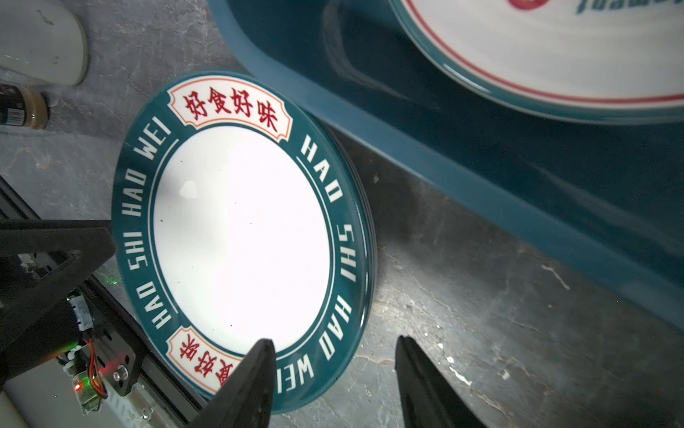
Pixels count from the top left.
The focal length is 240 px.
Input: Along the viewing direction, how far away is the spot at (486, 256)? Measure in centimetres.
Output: 12.9 cm
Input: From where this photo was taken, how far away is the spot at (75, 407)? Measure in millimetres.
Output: 318 mm
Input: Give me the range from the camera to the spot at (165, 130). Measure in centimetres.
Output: 16.3 cm
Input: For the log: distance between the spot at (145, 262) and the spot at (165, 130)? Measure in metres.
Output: 0.102 m
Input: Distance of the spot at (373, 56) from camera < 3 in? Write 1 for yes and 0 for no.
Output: 0
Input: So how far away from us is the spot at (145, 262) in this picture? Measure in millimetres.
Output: 192 mm
